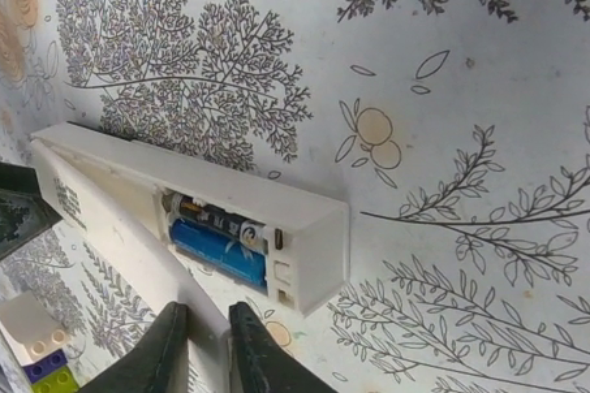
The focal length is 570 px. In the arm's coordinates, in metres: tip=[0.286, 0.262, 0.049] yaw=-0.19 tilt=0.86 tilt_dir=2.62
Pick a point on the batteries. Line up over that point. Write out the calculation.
Batteries: pixel (215, 241)
Going straight down, the gripper lands at: (264, 280)
Error right in the image ≈ -0.021 m
Error up in the image ≈ 0.002 m
Image right, in the arm's axes = (cos(yaw), sin(yaw)) = (cos(-0.19), sin(-0.19)) = (0.982, -0.189)
Image up, in the arm's axes = (-sin(yaw), cos(yaw)) = (0.189, 0.982)
Move = error right * image right + error up * image up = -0.021 * (0.982, -0.189) + 0.002 * (0.189, 0.982) = (-0.020, 0.006) m
Goal = tip + move = (0.286, 0.262) + (-0.020, 0.006) = (0.266, 0.268) m
Distance to move = sqrt((-0.020)^2 + 0.006^2) = 0.021 m
Lined up already (within 0.02 m)? 0.021 >= 0.02, so no
